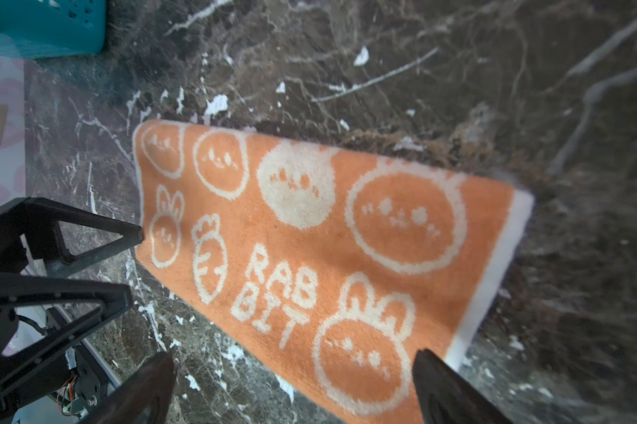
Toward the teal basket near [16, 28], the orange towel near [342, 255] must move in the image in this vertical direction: up.
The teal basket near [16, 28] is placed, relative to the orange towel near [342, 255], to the left in this shot.
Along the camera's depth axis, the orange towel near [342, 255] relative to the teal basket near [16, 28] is closer.
